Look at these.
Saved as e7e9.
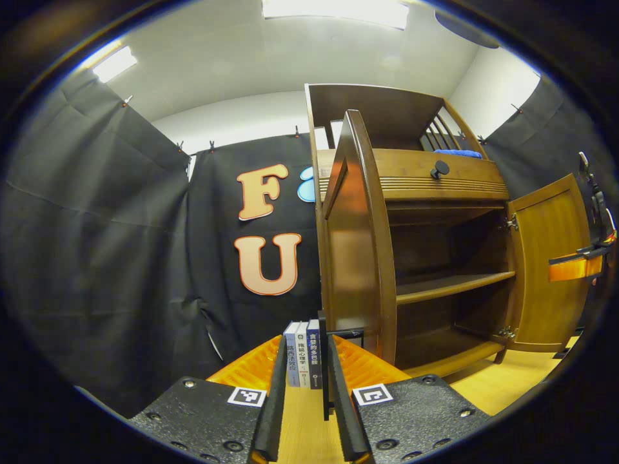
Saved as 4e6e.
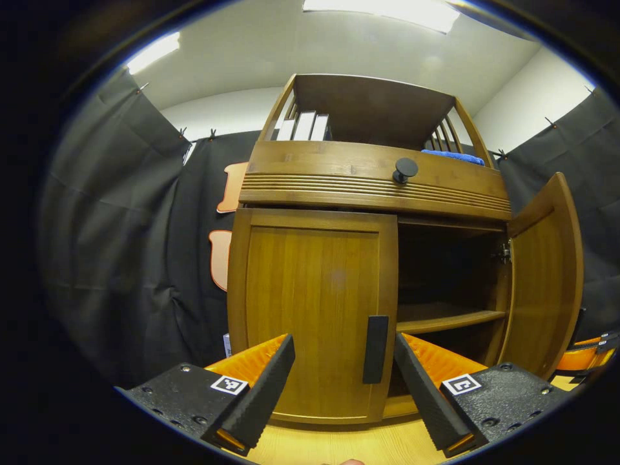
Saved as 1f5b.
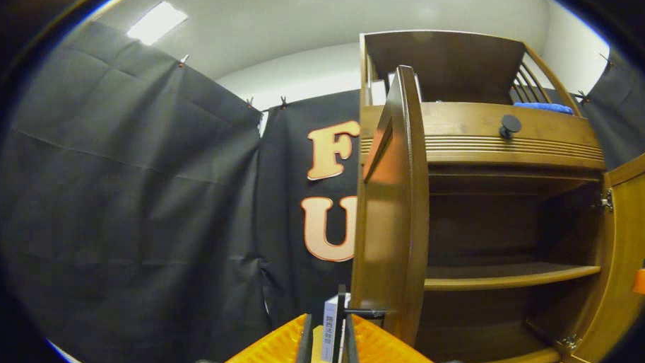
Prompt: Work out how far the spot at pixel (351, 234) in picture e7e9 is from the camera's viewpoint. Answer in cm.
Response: 24.6 cm or so.

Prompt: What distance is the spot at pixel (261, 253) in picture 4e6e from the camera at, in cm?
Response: I'd say 32.0 cm.

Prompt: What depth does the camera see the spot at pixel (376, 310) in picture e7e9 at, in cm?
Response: Looks like 16.5 cm.

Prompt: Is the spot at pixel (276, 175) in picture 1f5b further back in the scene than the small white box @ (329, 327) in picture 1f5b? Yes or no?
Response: yes

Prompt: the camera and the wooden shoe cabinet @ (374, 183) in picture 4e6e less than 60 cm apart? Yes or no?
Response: yes

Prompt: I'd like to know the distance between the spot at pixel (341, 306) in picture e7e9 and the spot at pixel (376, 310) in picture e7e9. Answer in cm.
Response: I'd say 14.1 cm.

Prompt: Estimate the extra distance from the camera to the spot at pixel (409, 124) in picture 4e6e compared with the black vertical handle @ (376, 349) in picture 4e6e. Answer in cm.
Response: I'd say 36.4 cm.

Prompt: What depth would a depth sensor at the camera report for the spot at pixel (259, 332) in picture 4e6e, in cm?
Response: Roughly 30.1 cm.

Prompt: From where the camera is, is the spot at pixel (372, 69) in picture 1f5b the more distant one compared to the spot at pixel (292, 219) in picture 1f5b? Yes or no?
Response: no

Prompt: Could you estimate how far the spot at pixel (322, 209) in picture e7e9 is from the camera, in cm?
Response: The camera is 41.2 cm from the spot at pixel (322, 209) in picture e7e9.

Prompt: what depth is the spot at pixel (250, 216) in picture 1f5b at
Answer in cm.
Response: Approximately 106.7 cm.

